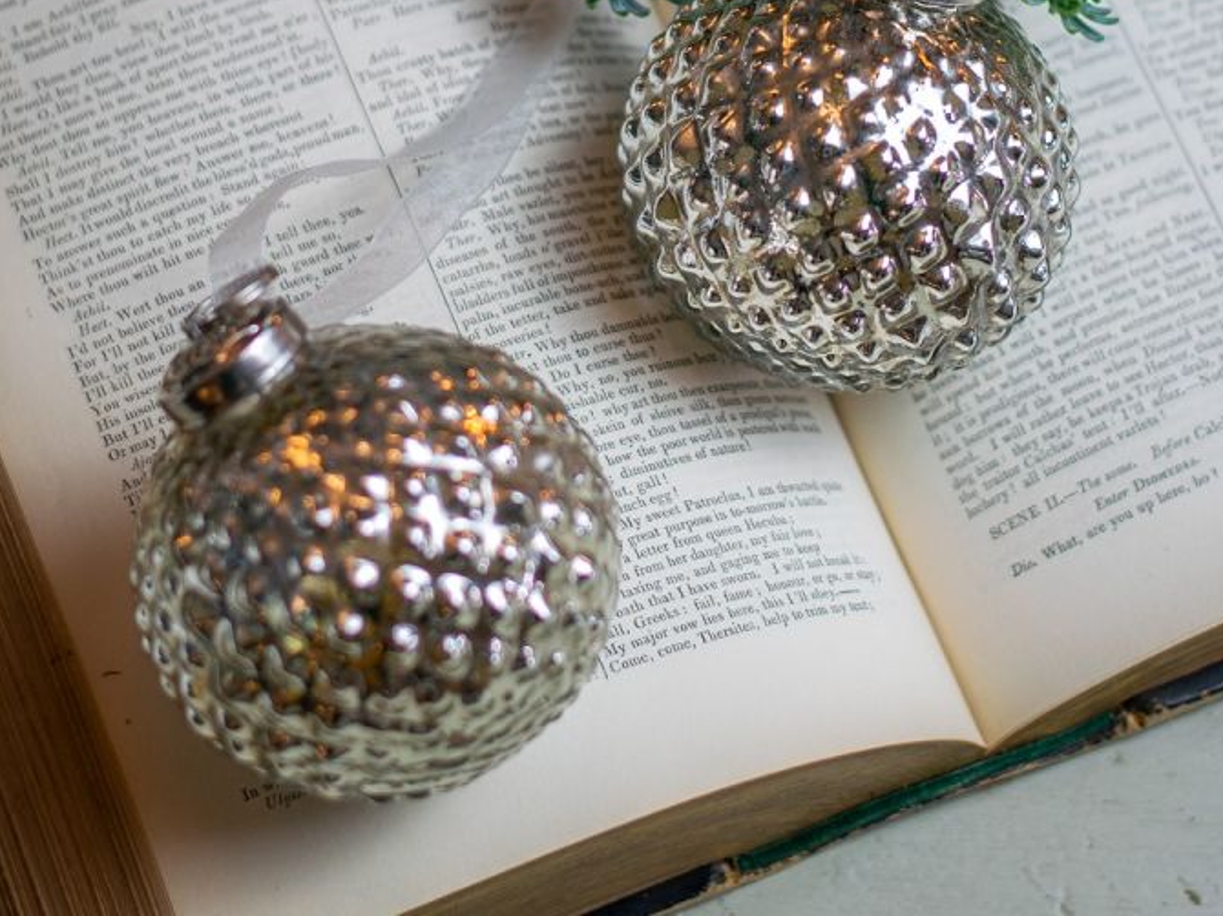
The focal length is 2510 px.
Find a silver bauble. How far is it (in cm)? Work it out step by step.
Position in the image: (369, 550)
Edge pixels: (190, 316), (519, 743)
Size in pixels = √((519 − 190)² + (743 − 316)²) = 539 px
True size ≈ 8.3 cm
Depth = focal length × true size / size in pixels = 2510 × 8.3 / 539 = 38.7 cm
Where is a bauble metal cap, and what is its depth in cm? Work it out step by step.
Position in the image: (232, 351)
Edge pixels: (176, 422), (276, 274)
Size in pixels = √((276 − 176)² + (422 − 274)²) = 179 px
True size ≈ 2.8 cm
Depth = focal length × true size / size in pixels = 2510 × 2.8 / 179 = 39.3 cm
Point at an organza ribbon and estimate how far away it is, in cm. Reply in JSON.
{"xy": [446, 143], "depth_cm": 46.2}
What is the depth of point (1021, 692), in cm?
45.6
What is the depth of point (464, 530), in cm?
38.4
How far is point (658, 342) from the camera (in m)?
0.463
